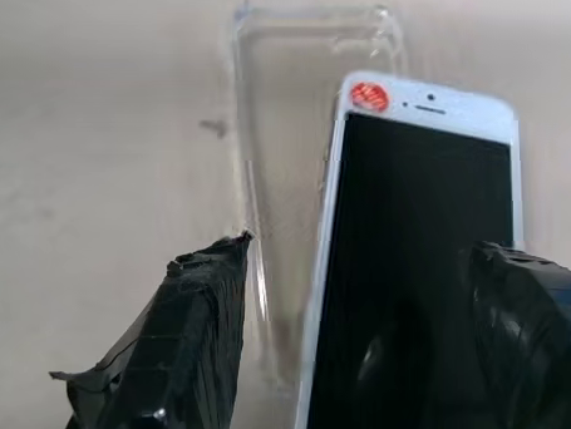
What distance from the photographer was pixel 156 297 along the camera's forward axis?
0.236ft

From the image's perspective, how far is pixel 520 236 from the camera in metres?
0.139

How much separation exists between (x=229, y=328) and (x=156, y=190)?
0.068 m

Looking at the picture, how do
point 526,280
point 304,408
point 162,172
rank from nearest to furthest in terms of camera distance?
point 526,280, point 304,408, point 162,172

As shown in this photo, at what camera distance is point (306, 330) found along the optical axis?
119mm

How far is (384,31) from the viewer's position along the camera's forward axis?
171mm

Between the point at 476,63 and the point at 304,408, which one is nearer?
the point at 304,408

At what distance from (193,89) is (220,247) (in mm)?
76

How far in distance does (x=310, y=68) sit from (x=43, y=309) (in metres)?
0.106

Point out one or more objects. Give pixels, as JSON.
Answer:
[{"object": "phone", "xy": [419, 295]}]

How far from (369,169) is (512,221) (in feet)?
0.147

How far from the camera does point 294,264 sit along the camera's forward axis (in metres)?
0.136

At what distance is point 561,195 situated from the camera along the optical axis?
0.155 m

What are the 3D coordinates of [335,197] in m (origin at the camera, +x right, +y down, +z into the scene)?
(0.014, -0.005, 0.135)

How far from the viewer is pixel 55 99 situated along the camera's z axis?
0.145m

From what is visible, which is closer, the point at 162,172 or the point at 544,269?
the point at 544,269

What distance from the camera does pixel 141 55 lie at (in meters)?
0.155

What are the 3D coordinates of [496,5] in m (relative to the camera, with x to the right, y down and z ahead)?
(0.079, -0.079, 0.182)
